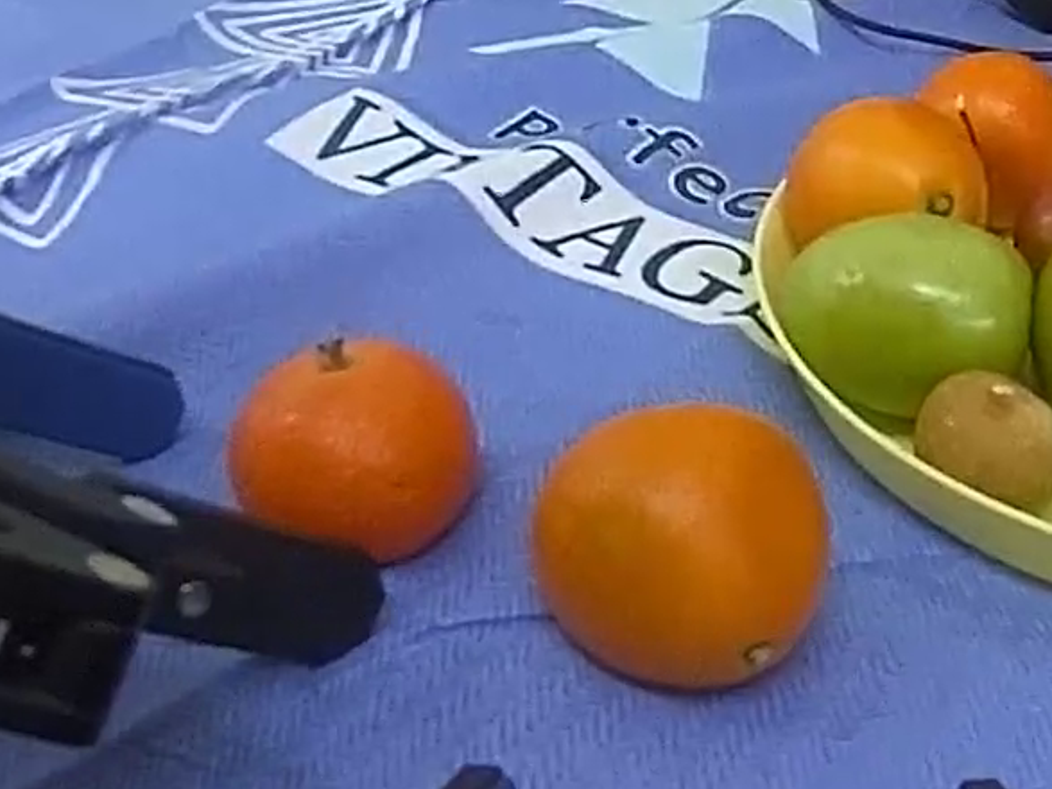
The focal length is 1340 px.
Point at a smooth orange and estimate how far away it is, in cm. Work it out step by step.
Location: (685, 522)
Opposite edges: (531, 546), (827, 546)
Apparent size = 827 - 531 = 296 px
Physical size: about 4.2 cm
Depth = focal length * physical size / apparent size = 1340 * 4.2 / 296 = 19.0 cm
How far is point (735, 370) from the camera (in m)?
0.261
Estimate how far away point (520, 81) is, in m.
0.369
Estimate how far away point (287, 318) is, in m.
0.267
